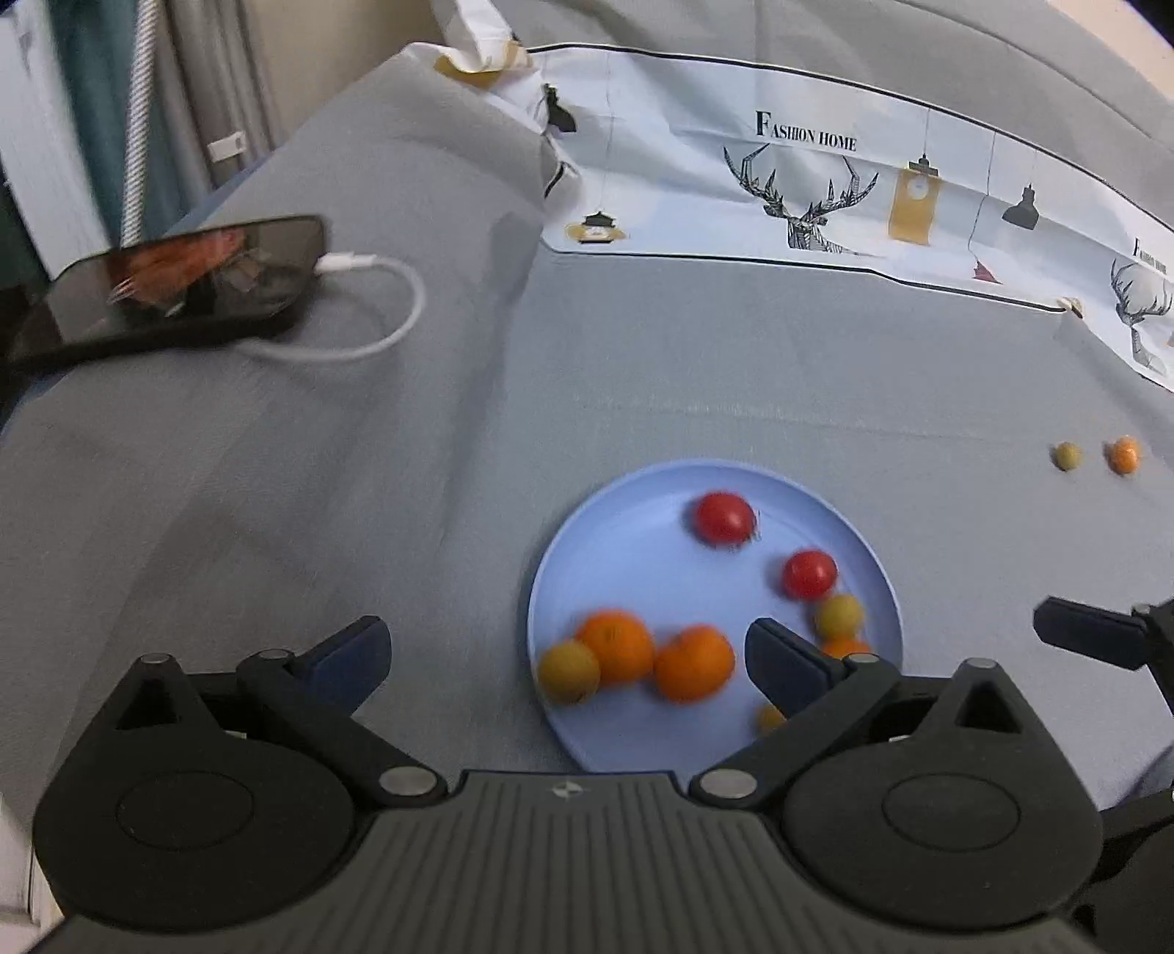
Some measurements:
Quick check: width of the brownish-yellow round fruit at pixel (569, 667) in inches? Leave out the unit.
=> 1.1
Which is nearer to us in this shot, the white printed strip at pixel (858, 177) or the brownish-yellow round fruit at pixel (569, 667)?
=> brownish-yellow round fruit
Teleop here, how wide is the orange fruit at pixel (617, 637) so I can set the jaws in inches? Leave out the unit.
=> 1.1
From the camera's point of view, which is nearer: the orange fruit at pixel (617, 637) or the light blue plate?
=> orange fruit
